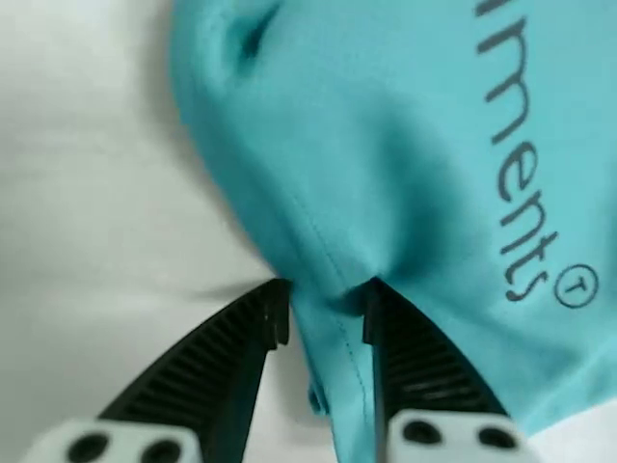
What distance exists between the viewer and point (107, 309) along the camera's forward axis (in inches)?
4.81

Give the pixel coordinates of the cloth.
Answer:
[405,145]

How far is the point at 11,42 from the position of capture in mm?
83

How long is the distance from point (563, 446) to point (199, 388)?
188 mm

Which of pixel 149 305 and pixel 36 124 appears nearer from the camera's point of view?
pixel 36 124

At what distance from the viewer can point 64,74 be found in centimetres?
8.7

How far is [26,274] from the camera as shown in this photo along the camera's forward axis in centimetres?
11.3

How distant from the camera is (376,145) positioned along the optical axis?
10.5 centimetres

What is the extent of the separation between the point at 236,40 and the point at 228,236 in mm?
48

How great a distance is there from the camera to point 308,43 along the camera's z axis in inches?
3.52

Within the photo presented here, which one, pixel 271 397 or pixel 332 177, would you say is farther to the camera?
pixel 271 397

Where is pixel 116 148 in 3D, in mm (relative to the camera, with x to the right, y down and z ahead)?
(-42, -19, 97)

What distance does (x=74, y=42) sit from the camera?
85 millimetres

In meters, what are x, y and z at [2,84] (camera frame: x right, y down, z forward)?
(-0.061, -0.030, 0.087)

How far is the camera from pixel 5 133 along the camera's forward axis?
9.2 centimetres

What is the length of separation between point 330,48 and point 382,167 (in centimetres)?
3.1
